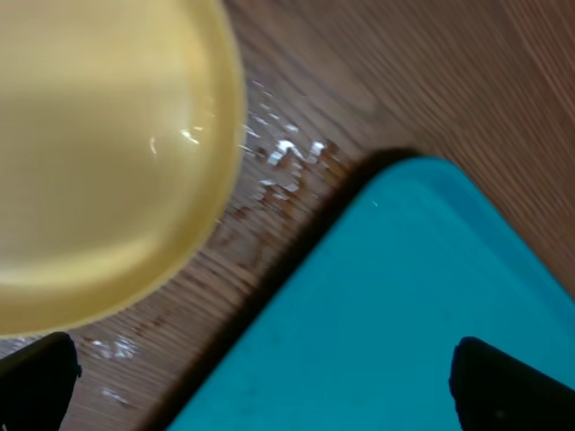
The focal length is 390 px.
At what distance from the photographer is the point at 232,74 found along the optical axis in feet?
0.565

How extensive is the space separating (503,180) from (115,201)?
253mm

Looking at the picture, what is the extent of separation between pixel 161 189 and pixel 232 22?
0.287 feet

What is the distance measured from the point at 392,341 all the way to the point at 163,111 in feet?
0.724

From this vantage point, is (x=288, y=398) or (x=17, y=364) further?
(x=288, y=398)

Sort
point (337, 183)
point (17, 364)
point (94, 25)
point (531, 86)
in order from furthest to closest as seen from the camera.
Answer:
point (531, 86), point (337, 183), point (94, 25), point (17, 364)

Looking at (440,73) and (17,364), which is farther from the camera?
(440,73)

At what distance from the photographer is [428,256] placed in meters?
0.272

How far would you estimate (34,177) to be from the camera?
0.169 meters

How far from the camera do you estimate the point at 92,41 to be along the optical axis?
162 mm

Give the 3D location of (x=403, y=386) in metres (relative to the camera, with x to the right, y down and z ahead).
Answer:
(0.089, 0.132, 0.305)

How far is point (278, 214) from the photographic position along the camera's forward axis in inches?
8.74

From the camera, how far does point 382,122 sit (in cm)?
22.9

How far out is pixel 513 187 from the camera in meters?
0.284

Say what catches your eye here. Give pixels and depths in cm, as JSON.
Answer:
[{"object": "plate", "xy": [36, 157], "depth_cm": 16.8}]

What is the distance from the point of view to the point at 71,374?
0.092 meters

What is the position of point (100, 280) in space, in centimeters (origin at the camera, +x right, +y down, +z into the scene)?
(-9.3, 3.2, 18.6)

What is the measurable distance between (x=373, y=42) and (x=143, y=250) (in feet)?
0.536
